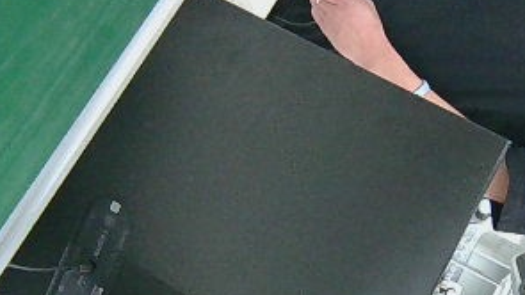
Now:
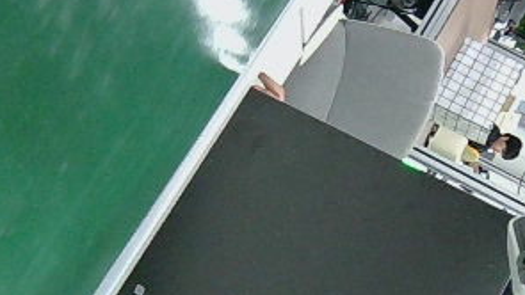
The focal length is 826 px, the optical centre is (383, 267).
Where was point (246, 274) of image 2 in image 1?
[221, 190]
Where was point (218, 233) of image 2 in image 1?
[192, 149]
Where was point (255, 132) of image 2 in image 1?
[229, 46]
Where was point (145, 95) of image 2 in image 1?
out of view
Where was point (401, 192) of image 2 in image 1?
[376, 106]
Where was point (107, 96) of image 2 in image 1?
out of view
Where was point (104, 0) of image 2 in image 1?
out of view
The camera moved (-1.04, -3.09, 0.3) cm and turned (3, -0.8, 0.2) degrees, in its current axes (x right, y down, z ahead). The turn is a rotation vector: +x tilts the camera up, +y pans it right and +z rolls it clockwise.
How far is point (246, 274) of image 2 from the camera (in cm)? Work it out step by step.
Same point in image 1: (221, 190)
Lens distortion: small
With the camera's turn undone = (221, 190) rotated by (-3, 0.8, -0.2) degrees = (233, 234)
Disparity in y = 234 - 274 = -40 px
Pixels from centre = 234 - 267 = -33 px
Depth = (focal length * move down - pixels from centre * move ahead) / disparity = (826 * (-3.09) - (-33) * 0.3) / (-40) = (-2552.34 - (-9.9)) / (-40) = -2542.44 / (-40) = 63.6 cm
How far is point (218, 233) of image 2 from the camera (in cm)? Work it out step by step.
Same point in image 1: (192, 149)
Lens distortion: small
With the camera's turn undone = (192, 149) rotated by (-3, 0.8, -0.2) degrees = (205, 194)
Disparity in y = 194 - 233 = -39 px
Pixels from centre = 194 - 267 = -73 px
Depth = (focal length * move down - pixels from centre * move ahead) / disparity = (826 * (-3.09) - (-73) * 0.3) / (-39) = (-2552.34 - (-21.9)) / (-39) = -2530.44 / (-39) = 64.9 cm
